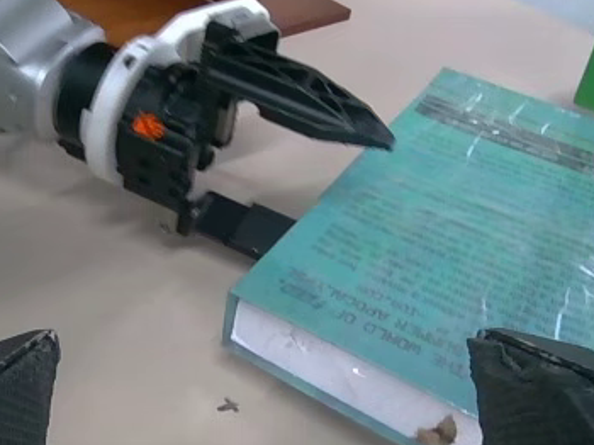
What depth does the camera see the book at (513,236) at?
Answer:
30.4 cm
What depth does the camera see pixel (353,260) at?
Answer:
27.5 cm
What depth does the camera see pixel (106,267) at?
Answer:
30.1 cm
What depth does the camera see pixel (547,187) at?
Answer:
34.5 cm
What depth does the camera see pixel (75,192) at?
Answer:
34.1 cm
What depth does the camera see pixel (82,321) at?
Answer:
27.3 cm
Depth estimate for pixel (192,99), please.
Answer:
28.7 cm
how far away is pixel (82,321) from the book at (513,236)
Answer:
18.8 cm
